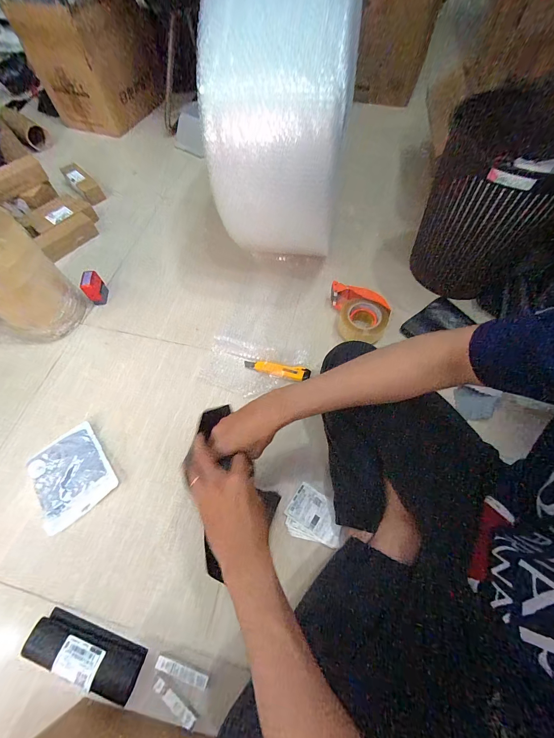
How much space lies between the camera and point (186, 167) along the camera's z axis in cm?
135.5

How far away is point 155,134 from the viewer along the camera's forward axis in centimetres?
135.5

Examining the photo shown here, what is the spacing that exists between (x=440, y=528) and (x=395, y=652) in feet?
0.609

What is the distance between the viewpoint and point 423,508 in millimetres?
533

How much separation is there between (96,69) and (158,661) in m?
1.864

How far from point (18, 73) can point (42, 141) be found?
667 mm

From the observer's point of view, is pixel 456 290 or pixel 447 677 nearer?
pixel 447 677

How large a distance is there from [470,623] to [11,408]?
3.456ft

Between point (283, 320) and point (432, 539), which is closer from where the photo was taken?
point (432, 539)

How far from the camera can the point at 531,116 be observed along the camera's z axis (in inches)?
24.03

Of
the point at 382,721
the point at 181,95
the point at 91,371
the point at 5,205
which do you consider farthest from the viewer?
the point at 181,95

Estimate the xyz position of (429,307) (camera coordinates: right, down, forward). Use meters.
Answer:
(0.404, -0.163, 0.817)

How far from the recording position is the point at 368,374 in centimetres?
43.2

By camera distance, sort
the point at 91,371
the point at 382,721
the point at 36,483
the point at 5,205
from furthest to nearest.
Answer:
the point at 5,205 > the point at 91,371 > the point at 36,483 > the point at 382,721

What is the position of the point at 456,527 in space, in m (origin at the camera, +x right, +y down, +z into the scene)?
(0.289, 0.255, 0.495)

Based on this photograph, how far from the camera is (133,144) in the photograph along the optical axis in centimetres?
140.1

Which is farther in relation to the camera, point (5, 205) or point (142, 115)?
point (142, 115)

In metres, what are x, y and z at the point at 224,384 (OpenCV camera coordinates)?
(-0.133, 0.040, 0.782)

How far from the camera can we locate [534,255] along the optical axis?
749mm

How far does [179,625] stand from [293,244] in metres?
0.919

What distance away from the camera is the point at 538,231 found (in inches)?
27.49

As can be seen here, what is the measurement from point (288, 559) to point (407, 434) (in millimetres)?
357

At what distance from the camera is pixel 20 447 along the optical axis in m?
0.752
